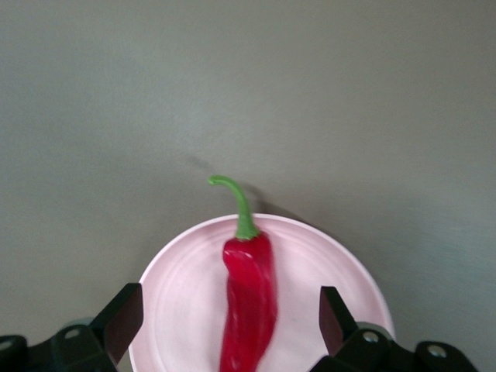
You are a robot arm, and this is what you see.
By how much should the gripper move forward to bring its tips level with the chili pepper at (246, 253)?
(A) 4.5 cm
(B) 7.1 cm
A
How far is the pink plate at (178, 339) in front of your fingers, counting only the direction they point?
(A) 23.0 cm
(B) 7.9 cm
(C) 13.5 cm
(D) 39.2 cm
B
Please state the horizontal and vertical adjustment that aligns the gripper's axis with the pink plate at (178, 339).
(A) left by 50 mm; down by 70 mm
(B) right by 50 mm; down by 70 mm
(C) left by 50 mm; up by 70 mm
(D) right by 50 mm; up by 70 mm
A
